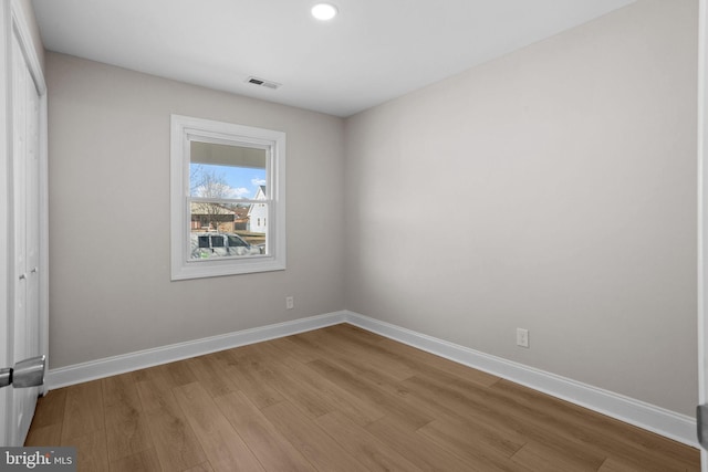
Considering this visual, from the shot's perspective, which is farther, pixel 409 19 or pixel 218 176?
pixel 218 176

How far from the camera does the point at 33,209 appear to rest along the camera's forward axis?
7.45 feet

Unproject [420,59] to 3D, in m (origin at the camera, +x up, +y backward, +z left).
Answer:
(1.38, -2.75, -0.52)

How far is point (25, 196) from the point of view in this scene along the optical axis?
1.98 meters

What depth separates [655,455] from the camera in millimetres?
1809

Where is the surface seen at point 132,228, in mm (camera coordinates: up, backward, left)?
(64, -2914, 1830)

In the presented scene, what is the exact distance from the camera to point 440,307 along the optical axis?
10.5 ft

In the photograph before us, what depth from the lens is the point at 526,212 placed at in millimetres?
2590

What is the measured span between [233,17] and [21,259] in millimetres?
1815

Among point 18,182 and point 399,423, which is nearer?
point 18,182

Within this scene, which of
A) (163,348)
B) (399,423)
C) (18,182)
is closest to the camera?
(18,182)

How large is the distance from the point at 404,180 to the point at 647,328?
7.22 ft

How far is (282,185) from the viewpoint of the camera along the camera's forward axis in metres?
3.79

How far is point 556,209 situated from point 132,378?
3389 millimetres

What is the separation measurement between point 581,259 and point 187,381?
2.95 m

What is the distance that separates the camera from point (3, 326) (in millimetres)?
1233

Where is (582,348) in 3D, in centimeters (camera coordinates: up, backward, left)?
(-74, -231, -150)

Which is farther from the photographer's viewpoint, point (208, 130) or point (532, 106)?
point (208, 130)

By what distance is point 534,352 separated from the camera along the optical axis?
255cm

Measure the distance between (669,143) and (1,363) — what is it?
3.15 m

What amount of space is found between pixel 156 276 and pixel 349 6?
257 cm

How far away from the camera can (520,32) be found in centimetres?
237

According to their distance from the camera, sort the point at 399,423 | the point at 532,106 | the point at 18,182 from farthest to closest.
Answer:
the point at 532,106, the point at 399,423, the point at 18,182
